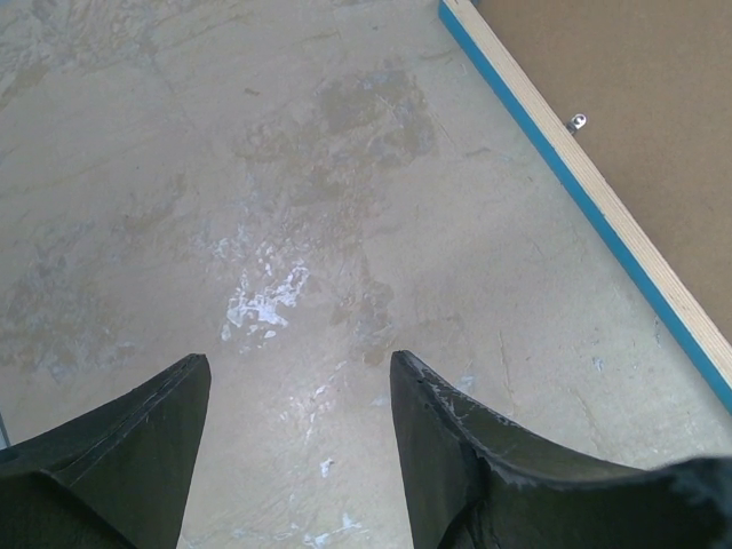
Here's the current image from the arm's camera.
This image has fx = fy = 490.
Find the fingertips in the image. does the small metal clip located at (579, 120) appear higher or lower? In the image, the small metal clip located at (579, 120) appears higher than the fingertips.
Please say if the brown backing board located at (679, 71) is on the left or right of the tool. Right, no doubt.
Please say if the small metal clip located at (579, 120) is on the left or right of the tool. Right, no doubt.
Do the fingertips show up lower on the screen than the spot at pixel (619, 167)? Yes.
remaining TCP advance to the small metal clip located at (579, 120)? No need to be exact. Roughly 22 centimetres.
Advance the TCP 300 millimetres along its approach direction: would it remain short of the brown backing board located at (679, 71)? No.
